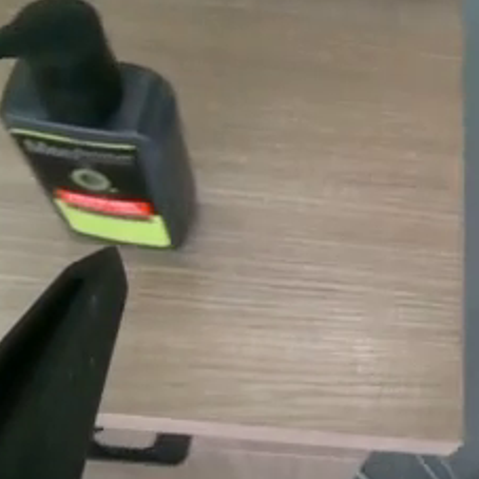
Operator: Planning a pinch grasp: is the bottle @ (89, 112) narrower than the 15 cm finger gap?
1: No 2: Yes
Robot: 2
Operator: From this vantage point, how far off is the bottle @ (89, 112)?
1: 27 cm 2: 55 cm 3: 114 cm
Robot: 1
